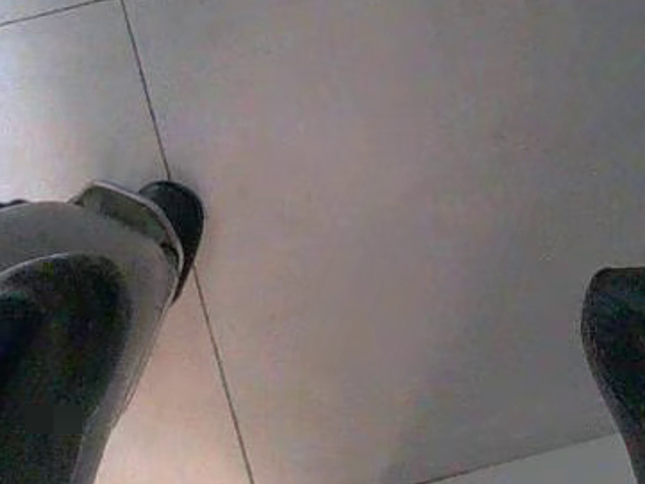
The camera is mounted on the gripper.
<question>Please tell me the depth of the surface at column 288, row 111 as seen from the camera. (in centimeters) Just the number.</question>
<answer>63.0</answer>
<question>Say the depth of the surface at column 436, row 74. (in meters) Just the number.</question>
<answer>0.632</answer>
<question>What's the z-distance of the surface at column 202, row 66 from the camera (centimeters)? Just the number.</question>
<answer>61.8</answer>
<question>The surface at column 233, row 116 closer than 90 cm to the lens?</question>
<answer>yes</answer>
